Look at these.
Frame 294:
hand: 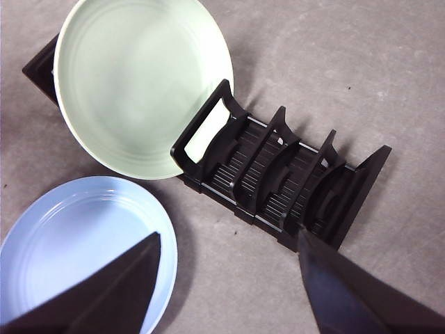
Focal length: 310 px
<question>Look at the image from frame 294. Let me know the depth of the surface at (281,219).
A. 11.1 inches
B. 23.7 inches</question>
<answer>A</answer>
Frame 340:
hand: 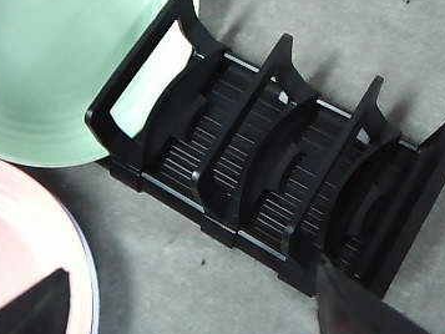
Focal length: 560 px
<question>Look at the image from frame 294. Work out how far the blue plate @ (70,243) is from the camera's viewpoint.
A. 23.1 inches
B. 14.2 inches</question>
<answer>B</answer>
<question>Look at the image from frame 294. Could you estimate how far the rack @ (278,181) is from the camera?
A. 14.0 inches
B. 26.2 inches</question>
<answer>A</answer>
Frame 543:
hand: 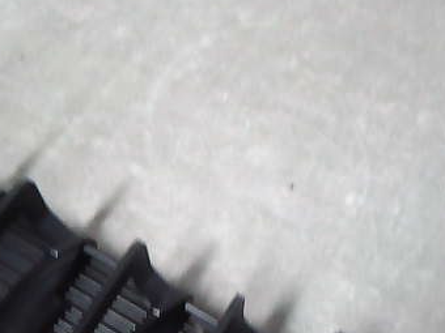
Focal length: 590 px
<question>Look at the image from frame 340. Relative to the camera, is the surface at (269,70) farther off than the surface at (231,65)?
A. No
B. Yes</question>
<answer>A</answer>
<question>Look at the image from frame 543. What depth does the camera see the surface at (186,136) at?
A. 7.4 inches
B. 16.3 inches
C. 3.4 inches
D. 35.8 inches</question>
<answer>B</answer>
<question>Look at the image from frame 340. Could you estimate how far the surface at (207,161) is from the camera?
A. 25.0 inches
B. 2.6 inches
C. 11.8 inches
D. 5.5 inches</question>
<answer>C</answer>
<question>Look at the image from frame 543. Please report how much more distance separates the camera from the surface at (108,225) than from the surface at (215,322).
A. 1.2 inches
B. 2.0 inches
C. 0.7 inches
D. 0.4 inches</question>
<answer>B</answer>
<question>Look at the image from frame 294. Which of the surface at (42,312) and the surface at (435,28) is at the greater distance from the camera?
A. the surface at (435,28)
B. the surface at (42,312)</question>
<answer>A</answer>
